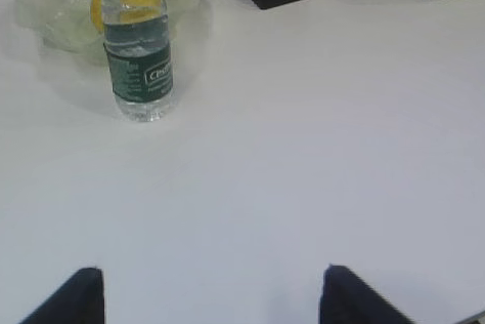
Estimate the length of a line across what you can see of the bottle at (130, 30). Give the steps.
Actual size ≈ 5.5 cm
Opposite edges: (104, 33), (166, 27)
Size in pixels = √((166 − 104)² + (33 − 27)²) = 62 px
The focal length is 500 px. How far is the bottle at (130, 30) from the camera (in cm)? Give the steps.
Depth = focal length × actual size ÷ size in pixels = 500 × 5.5 ÷ 62 = 44.4 cm
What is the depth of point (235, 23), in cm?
62.5
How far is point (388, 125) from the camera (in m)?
0.500
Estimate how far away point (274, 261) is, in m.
0.401
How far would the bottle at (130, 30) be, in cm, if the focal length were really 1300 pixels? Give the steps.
Depth = focal length × actual size ÷ size in pixels = 1300 × 5.5 ÷ 62 = 115.3 cm
